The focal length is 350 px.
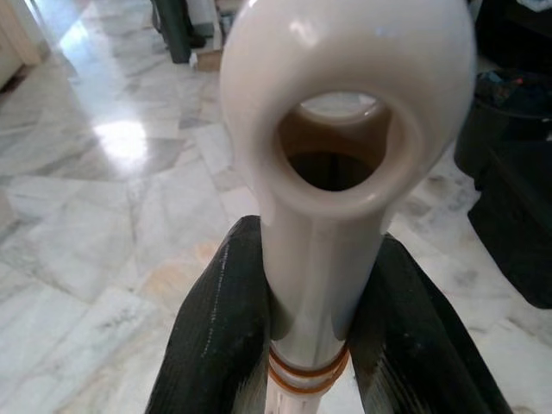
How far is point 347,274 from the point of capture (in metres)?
0.062

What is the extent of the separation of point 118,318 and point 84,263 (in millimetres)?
237

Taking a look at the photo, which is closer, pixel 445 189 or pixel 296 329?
pixel 296 329

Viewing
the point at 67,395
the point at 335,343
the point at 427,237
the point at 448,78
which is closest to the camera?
the point at 448,78

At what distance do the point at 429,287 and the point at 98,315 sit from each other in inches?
39.29

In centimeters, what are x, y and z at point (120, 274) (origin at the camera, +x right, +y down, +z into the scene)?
(-44.4, 19.3, 97.7)

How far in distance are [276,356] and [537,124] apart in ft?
3.679

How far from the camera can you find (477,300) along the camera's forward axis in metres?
0.851

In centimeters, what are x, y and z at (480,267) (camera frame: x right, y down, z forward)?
(52.2, 16.1, 90.5)

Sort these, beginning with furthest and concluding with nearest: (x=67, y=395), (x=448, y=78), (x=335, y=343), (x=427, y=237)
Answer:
(x=427, y=237) > (x=67, y=395) > (x=335, y=343) > (x=448, y=78)

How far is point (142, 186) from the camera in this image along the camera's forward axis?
123.5 cm

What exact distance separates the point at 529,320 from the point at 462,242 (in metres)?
0.233

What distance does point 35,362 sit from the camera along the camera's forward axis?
828 millimetres

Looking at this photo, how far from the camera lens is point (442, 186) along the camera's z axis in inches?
43.91

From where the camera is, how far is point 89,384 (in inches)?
30.92

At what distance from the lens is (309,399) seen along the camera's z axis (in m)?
0.098

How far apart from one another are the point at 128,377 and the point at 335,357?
0.862m

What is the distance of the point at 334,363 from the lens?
89 millimetres

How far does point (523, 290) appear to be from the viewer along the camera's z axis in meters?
0.847

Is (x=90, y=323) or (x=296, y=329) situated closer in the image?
(x=296, y=329)

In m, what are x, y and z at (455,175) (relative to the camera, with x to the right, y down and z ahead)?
(0.580, -0.099, 1.150)

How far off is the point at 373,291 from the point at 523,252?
937mm
